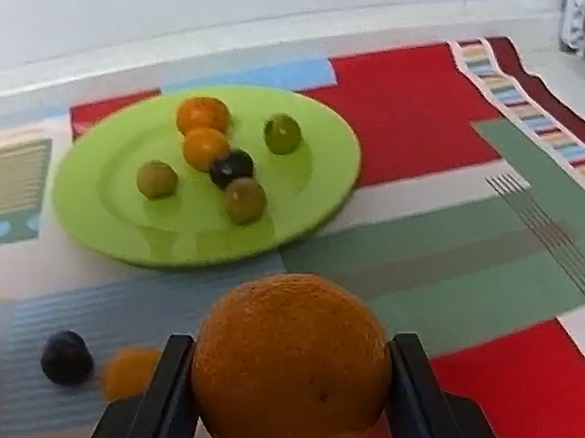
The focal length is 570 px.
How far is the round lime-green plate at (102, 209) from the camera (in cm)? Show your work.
Real span ≈ 21.6 cm
Edges: (53, 199), (360, 153)
Span in the image = sqrt((360 - 53)^2 + (199 - 153)^2) = 310 px
Distance from the camera = focal length * real span / span in the image = 570 * 21.6 / 310 = 39.7 cm
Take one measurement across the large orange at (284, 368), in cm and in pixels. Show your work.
Real span ≈ 3.7 cm
Edges: (207, 317), (371, 426)
Span in the image = sqrt((371 - 207)^2 + (426 - 317)^2) = 197 px
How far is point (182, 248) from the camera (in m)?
0.327
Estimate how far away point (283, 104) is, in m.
0.456
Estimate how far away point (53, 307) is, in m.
0.310
